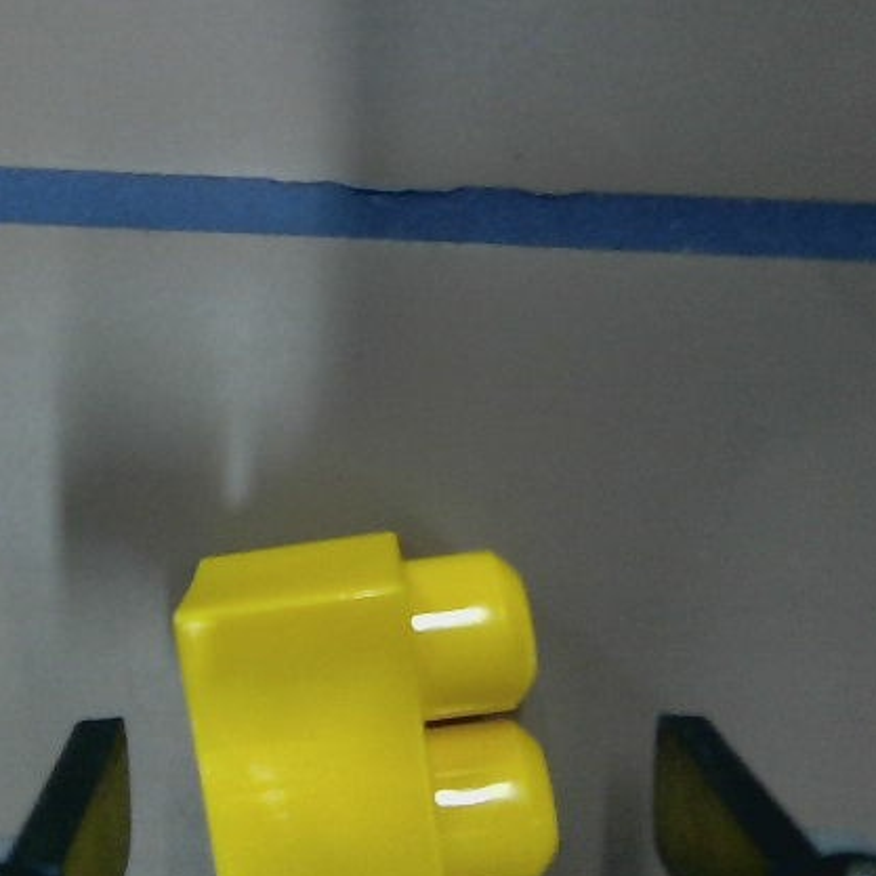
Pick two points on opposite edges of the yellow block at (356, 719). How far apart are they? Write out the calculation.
Real size ≈ 5.4 cm
Edge pixels: (197, 739), (520, 700)
Apparent size = sqrt((520 - 197)^2 + (739 - 700)^2) = 325 px
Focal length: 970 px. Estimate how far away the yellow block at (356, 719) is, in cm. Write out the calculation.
Depth = focal length * real size / apparent size = 970 * 5.4 / 325 = 16.1 cm
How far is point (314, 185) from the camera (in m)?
0.174
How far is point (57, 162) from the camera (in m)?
0.175
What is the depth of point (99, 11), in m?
0.172
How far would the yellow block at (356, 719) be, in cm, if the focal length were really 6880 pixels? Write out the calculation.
Depth = focal length * real size / apparent size = 6880 * 5.4 / 325 = 114.3 cm
